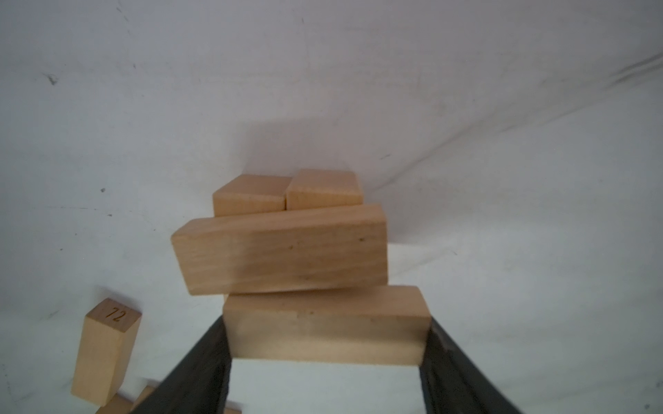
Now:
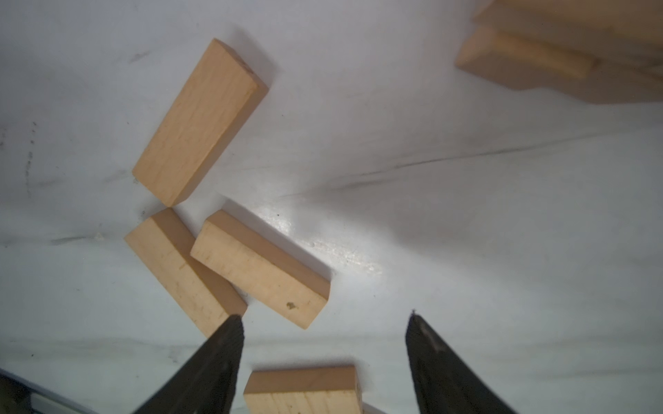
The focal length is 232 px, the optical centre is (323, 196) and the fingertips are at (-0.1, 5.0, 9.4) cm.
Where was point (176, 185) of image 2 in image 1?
[103, 394]
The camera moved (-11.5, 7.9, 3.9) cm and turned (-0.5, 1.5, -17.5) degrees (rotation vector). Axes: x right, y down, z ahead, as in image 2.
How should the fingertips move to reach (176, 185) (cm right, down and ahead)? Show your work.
Match in image 1: (103, 394)
Lens distortion: small
Corrected for the turn = (103, 394) rotated by (0.5, -1.5, 17.5) degrees = (42, 319)
Parallax in x = 42 − 176 = -134 px
Pixels from centre = 42 − 323 = -281 px
Depth = (focal length × move right − pixels from centre × move ahead) / parallax = (232 × (-11.5) − (-281) × 3.9) / (-134) = (-2668 − (-1095.9)) / (-134) = -1572.1 / (-134) = 11.7 cm
Right of the camera = (x − centre x) × depth / focal length = (176 − 323) × 11.7 / 232 = -7.4 cm
Down from the camera = (y − centre y) × depth / focal length = (185 − 196) × 11.7 / 232 = -0.6 cm
From the fingertips = (right, down, depth) − fingertips = (-7.4, -0.6, 11.7) − (-0.1, 5.0, 9.4) = (-7.3, -5.6, 2.3) cm
Between the fingers? no
